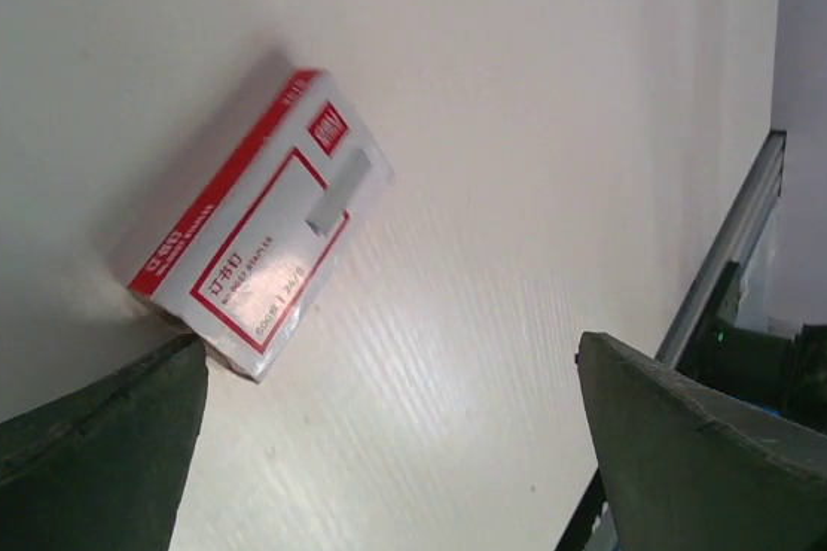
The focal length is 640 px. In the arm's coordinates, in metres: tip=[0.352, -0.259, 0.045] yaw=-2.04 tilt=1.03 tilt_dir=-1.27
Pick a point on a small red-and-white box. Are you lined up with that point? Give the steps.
Small red-and-white box: at (262, 227)
Going straight down, the gripper lands at: (281, 315)
Offset right in the picture ~ -0.015 m
Offset up in the picture ~ 0.028 m
Picture right, in the arm's axes = (cos(yaw), sin(yaw)) = (cos(-2.04), sin(-2.04)) = (-0.452, -0.892)
Picture up, in the arm's axes = (-sin(yaw), cos(yaw)) = (0.892, -0.452)
Move = offset right * picture right + offset up * picture up = -0.015 * (-0.452, -0.892) + 0.028 * (0.892, -0.452) = (0.032, 0.001) m
Goal = tip + move = (0.352, -0.259) + (0.032, 0.001) = (0.384, -0.258) m
Length of the move = sqrt(0.032**2 + 0.001**2) = 0.032 m
Lined up (within 0.02 m)? 0.032 >= 0.02, so no
